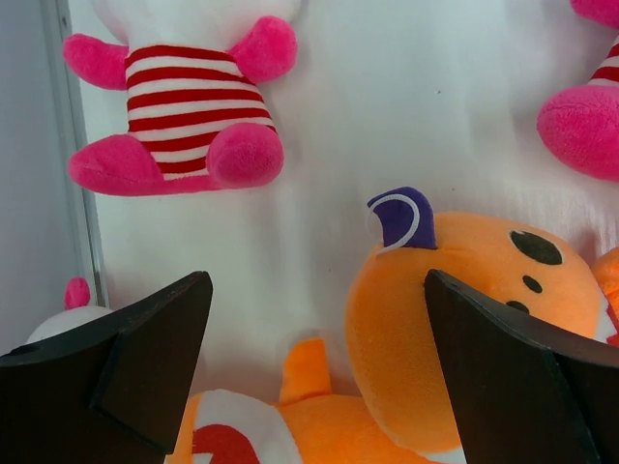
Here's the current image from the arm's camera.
Sideways distance, fingertips to the striped doll at x=203, y=134?
[a] 6.3 centimeters to the right
[b] 6.3 centimeters to the left
Answer: b
Find the distance between the striped doll at x=203, y=134 and the camera.
[a] 42.1 centimeters
[b] 85.7 centimeters
[c] 20.7 centimeters
Answer: c
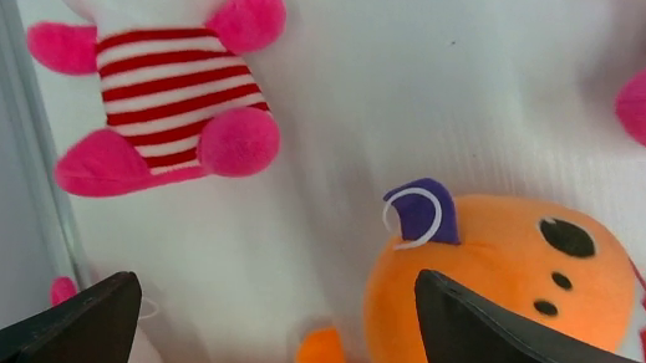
Sideways distance, fingertips to the striped doll at x=187, y=110?
[a] 4.4 centimeters to the left
[b] 4.4 centimeters to the right
Answer: a
Find the distance between the striped doll at x=187, y=110 and the camera.
[a] 54.1 centimeters
[b] 81.2 centimeters
[c] 36.1 centimeters
[d] 24.1 centimeters
Answer: d
